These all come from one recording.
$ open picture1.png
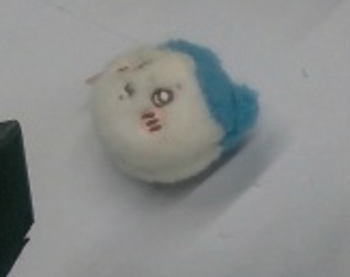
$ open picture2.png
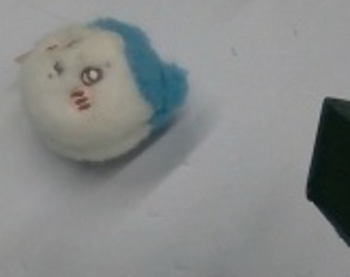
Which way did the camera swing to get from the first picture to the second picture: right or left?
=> right
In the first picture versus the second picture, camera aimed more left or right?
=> left
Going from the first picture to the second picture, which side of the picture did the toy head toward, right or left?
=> left
